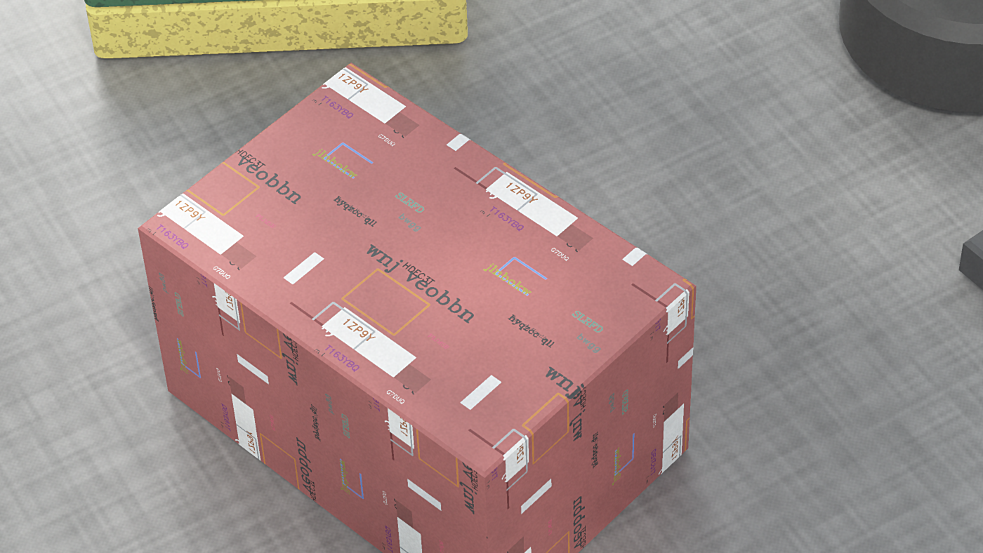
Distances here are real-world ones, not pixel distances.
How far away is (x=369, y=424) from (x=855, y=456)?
0.446 feet

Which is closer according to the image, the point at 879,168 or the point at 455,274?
the point at 455,274

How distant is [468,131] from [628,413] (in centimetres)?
14.5

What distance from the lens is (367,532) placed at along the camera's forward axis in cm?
68.9

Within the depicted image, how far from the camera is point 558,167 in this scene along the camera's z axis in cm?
77.5

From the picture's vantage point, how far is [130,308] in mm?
745

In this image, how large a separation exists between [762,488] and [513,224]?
0.10 meters

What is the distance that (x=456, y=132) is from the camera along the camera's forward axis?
0.69m

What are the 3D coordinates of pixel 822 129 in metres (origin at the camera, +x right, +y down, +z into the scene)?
(0.094, -0.042, 0.781)

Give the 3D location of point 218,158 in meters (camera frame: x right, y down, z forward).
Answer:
(-0.078, -0.033, 0.780)

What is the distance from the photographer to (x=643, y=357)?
657 millimetres

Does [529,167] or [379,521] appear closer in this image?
[379,521]

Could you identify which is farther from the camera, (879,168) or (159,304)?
(879,168)

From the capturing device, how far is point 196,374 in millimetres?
704

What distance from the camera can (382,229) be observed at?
67.2 cm

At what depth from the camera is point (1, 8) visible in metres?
0.82

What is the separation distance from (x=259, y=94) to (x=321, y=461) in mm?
153

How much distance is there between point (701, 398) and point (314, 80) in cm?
16.0

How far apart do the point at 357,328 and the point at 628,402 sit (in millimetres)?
69

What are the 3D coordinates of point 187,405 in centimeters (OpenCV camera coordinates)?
(-8.0, 3.4, 72.1)

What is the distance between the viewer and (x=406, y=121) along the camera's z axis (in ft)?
2.28
